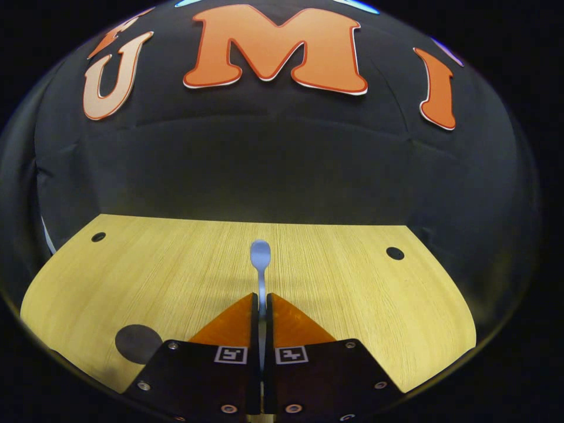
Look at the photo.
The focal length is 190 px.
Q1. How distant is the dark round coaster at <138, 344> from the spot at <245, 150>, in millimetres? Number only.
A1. 439

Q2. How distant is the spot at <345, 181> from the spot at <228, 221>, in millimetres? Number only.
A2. 297

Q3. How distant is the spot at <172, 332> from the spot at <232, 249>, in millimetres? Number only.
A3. 214

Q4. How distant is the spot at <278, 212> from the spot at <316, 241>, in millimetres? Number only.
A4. 130

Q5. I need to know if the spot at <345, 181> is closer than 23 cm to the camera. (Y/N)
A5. N

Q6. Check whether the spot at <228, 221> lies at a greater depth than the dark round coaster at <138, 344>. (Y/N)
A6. Y

